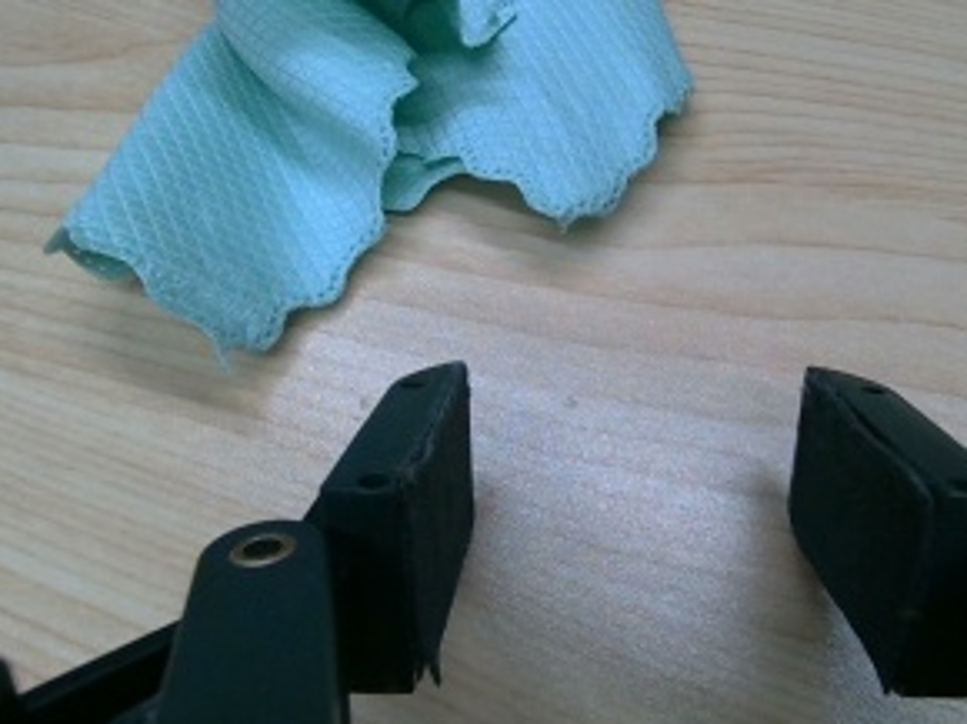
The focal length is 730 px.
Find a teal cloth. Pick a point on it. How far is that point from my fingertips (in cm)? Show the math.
Where the fingertips would meet: pixel (633, 442), depth ≈ 11.2 cm
Teal cloth: pixel (335, 101), depth ≈ 12.5 cm
Ahead = object depth - fingertip depth = 12.5 - 11.2 = 1.3 cm
Right of the fingertips ≈ -5.0 cm
Down from the fingertips ≈ -5.8 cm
Total distance = sqrt(ahead^2 + right^2 + down^2) = sqrt(1.3^2 + (-5.0)^2 + (-5.8)^2) = 7.8 cm
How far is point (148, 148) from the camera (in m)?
0.118
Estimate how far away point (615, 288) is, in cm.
12.9
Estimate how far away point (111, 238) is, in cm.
11.0
